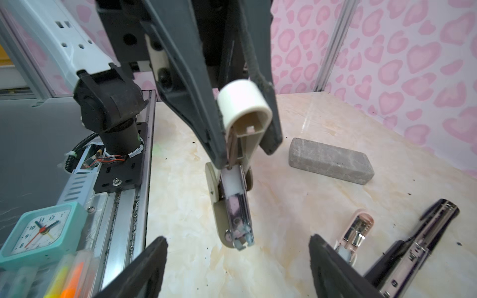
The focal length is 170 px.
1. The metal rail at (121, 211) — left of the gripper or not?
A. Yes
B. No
A
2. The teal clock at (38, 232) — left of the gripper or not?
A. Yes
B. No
A
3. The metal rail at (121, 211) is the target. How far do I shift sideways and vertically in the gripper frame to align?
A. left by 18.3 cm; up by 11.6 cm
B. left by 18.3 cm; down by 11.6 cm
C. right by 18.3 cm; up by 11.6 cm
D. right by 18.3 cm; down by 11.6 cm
B
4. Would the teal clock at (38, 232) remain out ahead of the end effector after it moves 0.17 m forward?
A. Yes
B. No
B
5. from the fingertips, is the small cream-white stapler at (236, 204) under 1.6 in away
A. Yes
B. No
A
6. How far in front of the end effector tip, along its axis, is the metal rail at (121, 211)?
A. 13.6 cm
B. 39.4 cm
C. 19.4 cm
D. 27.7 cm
A
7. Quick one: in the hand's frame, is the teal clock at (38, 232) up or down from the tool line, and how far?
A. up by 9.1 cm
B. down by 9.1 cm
B
